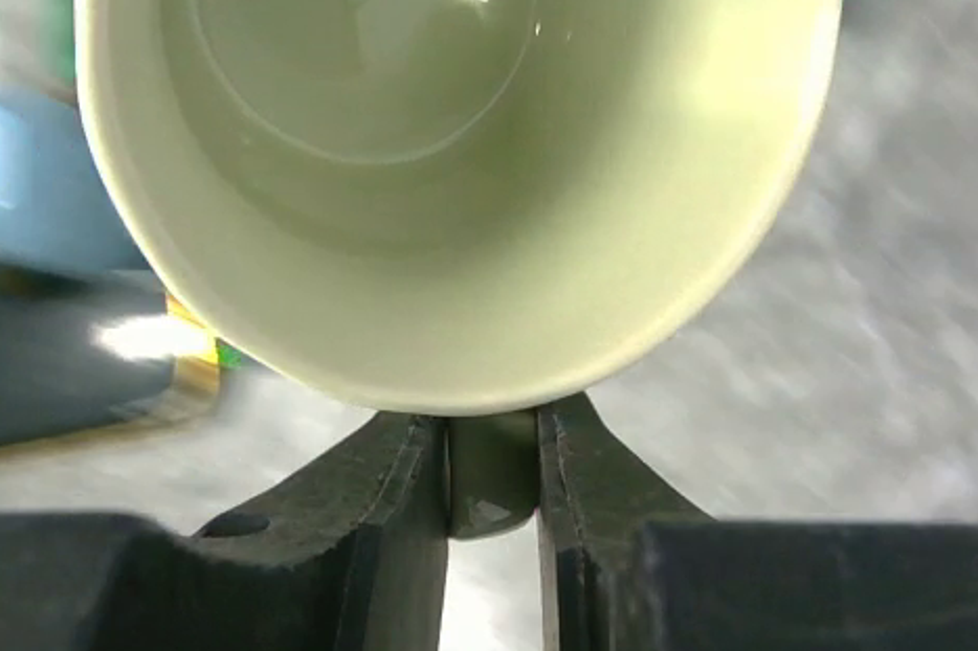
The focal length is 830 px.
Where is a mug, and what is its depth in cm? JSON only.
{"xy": [455, 59], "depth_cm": 17.0}
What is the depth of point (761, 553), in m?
0.03
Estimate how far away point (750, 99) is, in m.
0.11
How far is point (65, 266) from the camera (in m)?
0.41
